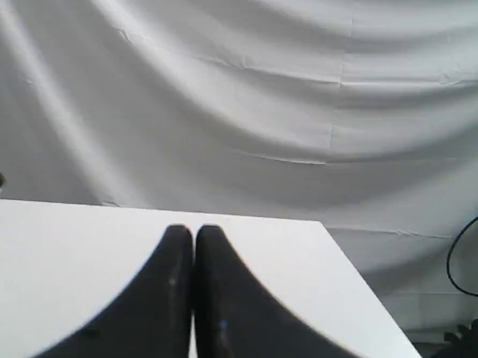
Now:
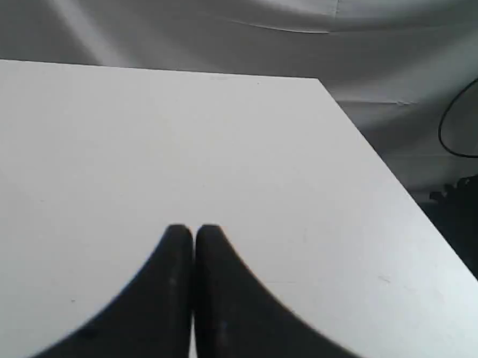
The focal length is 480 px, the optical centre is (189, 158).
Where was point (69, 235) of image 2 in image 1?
out of view
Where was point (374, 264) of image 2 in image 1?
out of view
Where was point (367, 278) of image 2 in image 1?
out of view
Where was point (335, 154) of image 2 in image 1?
[341, 305]
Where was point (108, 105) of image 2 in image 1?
[115, 248]
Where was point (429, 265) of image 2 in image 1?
out of view
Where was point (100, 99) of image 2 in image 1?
[107, 241]
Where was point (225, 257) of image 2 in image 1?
on the gripper
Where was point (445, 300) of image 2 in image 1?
out of view
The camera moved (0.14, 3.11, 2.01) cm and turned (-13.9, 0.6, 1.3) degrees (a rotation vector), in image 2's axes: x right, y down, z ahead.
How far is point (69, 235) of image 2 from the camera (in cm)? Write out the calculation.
Same point in image 1: out of view, so can't triangulate
Depth by eye ≈ 37.8 cm
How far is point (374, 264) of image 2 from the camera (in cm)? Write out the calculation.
Same point in image 1: out of view, so can't triangulate
Depth by eye ≈ 40.5 cm
